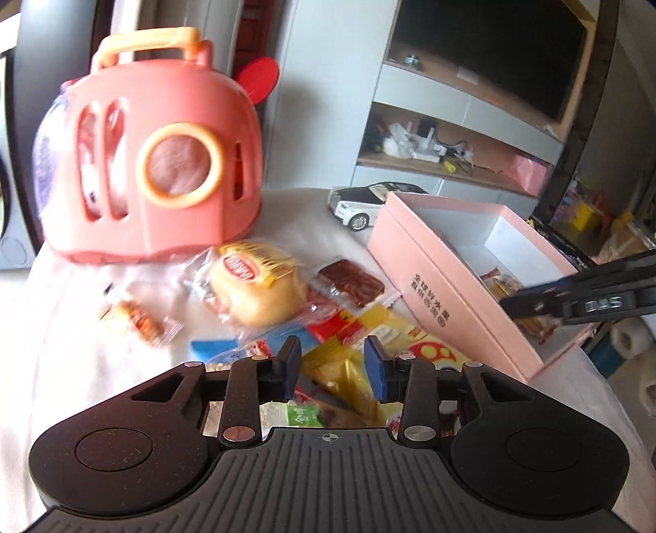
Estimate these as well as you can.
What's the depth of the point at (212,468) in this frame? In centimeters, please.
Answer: 5 centimetres
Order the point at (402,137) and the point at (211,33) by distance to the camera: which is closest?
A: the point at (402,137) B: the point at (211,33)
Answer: B
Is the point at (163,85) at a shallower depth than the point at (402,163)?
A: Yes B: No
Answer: A
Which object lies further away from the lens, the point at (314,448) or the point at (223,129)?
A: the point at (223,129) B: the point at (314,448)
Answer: A
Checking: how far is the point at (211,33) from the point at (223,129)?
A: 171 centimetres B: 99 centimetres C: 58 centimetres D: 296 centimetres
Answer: B
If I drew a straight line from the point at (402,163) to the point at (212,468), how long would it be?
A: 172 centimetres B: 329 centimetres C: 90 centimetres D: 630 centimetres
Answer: A
